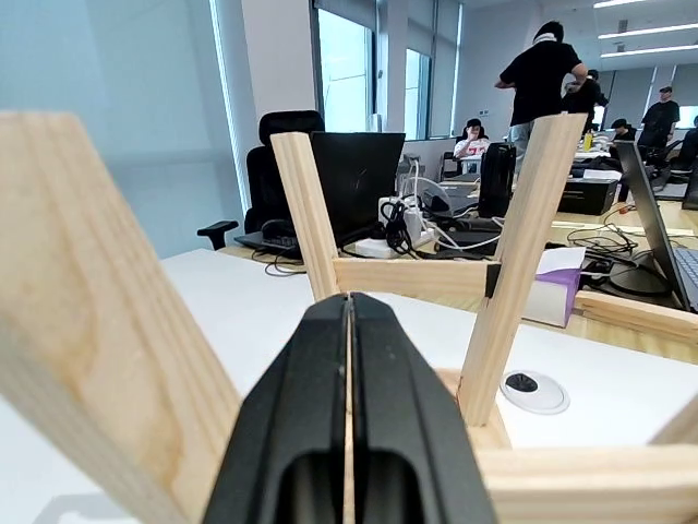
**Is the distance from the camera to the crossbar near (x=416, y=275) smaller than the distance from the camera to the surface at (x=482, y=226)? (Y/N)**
Y

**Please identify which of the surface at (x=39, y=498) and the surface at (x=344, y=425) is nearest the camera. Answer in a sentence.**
Between the surface at (x=39, y=498) and the surface at (x=344, y=425), the one that comes first in depth is the surface at (x=344, y=425).

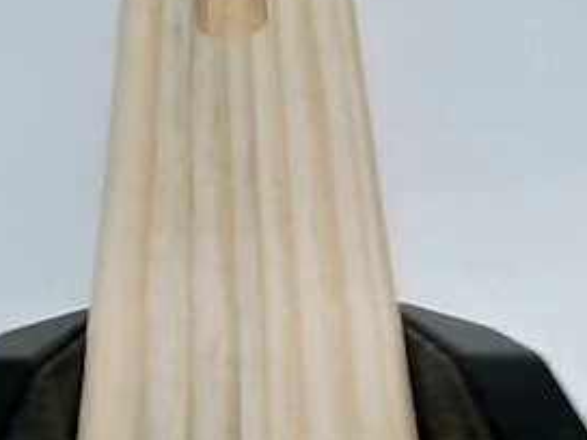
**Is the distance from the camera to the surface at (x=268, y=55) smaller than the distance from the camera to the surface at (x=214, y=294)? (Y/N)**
N

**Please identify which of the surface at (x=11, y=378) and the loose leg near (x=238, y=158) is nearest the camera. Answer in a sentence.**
Between the surface at (x=11, y=378) and the loose leg near (x=238, y=158), the one that comes first in depth is the surface at (x=11, y=378).

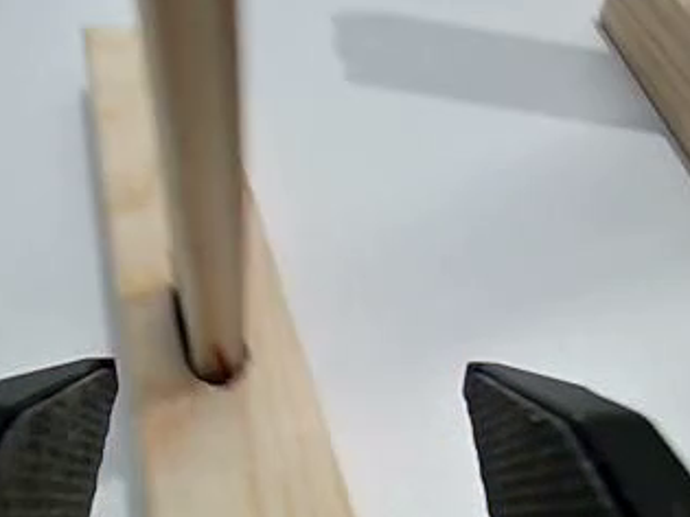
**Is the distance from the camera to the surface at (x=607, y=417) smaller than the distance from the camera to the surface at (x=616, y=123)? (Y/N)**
Y

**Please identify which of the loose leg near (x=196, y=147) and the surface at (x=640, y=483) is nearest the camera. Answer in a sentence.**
Between the loose leg near (x=196, y=147) and the surface at (x=640, y=483), the one that comes first in depth is the surface at (x=640, y=483).

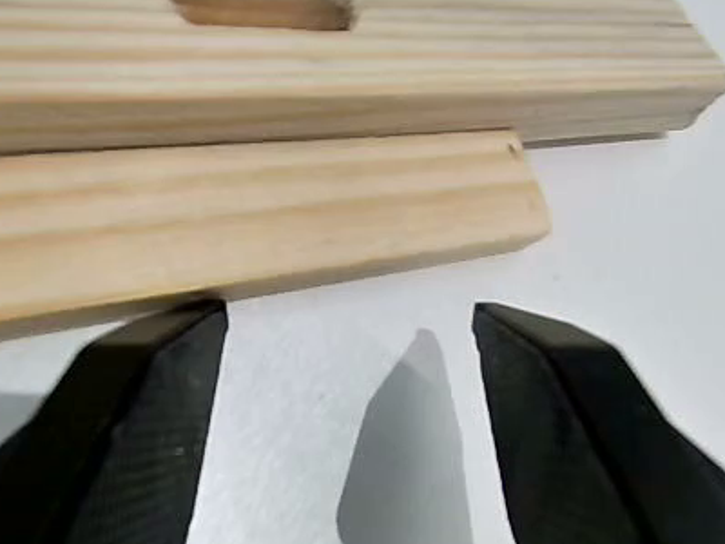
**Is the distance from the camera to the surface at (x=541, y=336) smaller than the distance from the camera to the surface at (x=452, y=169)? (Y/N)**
Y

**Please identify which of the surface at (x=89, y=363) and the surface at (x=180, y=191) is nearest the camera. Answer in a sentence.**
Between the surface at (x=89, y=363) and the surface at (x=180, y=191), the one that comes first in depth is the surface at (x=89, y=363).

